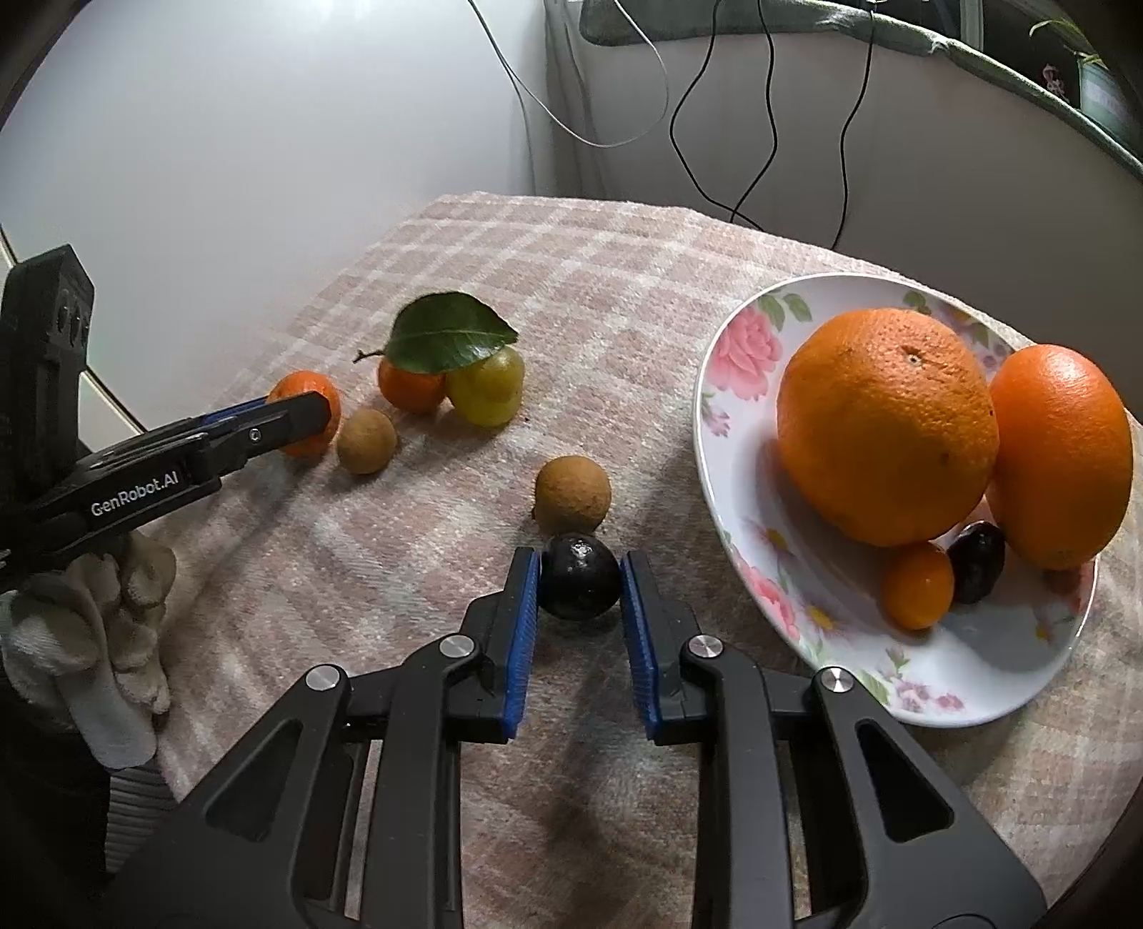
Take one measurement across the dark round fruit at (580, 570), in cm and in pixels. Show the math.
Real size ≈ 2.4 cm
Edges: (576, 620), (584, 535)
Apparent size = √((584 - 576)² + (620 - 535)²) = 85 px
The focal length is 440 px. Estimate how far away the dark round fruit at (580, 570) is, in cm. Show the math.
Distance from the camera = focal length · real size / apparent size = 440 · 2.4 / 85 = 12.4 cm
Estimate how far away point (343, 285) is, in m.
0.287
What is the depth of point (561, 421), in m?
0.175
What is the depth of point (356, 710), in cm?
6.3
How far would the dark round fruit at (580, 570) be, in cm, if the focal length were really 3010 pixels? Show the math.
Distance from the camera = focal length · real size / apparent size = 3010 · 2.4 / 85 = 85.0 cm
